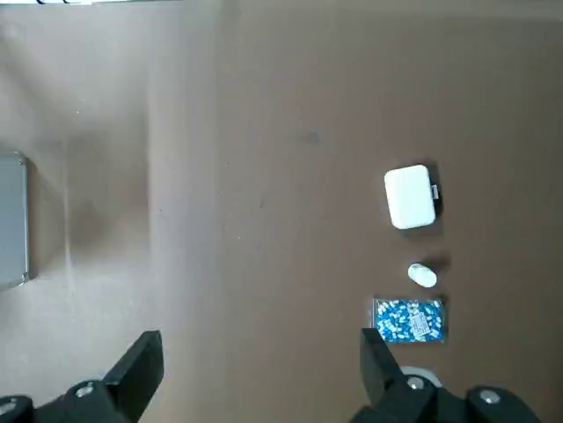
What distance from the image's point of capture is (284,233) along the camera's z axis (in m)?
0.647

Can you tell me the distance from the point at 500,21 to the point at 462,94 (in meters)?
0.149

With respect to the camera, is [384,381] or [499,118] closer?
[384,381]

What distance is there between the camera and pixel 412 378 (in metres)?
0.097

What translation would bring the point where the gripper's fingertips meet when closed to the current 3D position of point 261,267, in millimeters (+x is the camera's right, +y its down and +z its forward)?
(-31, 49, 495)

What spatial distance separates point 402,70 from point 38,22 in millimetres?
684

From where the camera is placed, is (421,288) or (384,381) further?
(421,288)

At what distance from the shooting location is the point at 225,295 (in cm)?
65.4

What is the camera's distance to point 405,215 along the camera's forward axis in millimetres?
609

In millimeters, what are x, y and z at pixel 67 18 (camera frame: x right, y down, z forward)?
(-401, -361, 631)

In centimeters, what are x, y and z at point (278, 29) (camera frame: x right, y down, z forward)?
(-0.8, -34.0, 62.8)

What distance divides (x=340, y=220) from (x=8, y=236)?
0.599 m

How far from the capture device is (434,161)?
2.091ft

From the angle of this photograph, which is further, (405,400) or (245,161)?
(245,161)

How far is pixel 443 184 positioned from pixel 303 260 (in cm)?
30.0

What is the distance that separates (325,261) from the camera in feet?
2.130

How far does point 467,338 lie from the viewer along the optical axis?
0.654 meters

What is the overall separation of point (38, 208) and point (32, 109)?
0.187 meters

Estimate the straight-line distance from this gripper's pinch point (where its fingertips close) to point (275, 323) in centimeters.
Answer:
52.5

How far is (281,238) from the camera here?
648 mm

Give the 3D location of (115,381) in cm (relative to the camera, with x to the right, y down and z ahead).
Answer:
(-5.3, 5.3, 10.6)

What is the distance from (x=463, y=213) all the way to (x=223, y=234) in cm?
45.7

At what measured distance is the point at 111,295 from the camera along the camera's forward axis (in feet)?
2.156

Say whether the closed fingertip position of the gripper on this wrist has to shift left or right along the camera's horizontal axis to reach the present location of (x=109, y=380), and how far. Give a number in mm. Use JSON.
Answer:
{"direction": "left", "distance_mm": 47}

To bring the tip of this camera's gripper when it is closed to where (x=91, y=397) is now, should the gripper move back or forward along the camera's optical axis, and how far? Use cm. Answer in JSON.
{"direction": "back", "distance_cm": 6.3}
